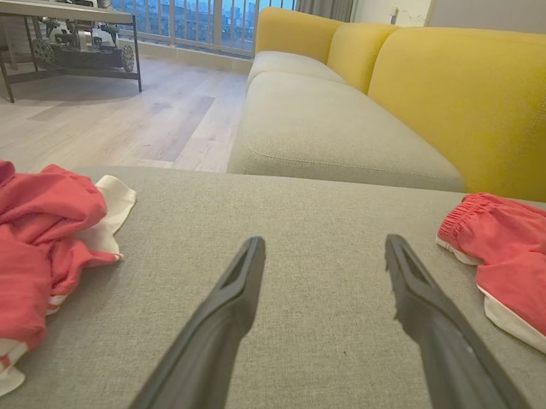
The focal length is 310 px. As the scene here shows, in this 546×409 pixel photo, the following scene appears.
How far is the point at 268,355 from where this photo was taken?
20.5cm

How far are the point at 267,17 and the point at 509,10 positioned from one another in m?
2.020

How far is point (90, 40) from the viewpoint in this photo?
2.617 m

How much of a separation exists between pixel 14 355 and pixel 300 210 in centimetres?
27.0

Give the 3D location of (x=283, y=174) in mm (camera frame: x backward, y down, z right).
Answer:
(-638, -62, 25)

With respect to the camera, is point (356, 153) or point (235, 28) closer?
point (356, 153)

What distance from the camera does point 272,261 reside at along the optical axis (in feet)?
0.931

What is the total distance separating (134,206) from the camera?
35.5 cm

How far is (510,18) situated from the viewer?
1.020 m

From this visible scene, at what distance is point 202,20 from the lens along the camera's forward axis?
3.646m

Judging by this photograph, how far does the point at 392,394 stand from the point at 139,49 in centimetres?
418.0

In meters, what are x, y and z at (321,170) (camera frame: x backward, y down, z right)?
(-0.640, -0.071, 0.104)

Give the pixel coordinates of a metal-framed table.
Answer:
[48, 18]

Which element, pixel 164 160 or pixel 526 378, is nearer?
pixel 526 378

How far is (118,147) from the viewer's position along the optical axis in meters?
1.405

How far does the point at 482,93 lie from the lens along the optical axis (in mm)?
708

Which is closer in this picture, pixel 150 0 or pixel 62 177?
pixel 62 177

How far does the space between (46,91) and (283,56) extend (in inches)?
59.55
